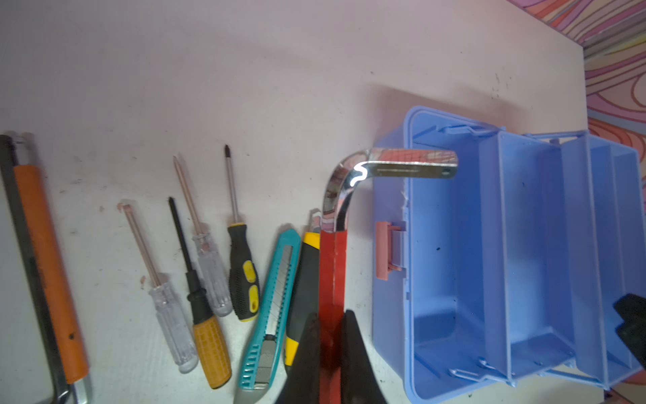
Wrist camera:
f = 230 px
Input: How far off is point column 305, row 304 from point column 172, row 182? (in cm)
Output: About 16.9 centimetres apart.
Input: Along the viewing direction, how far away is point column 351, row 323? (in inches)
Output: About 3.3 inches.
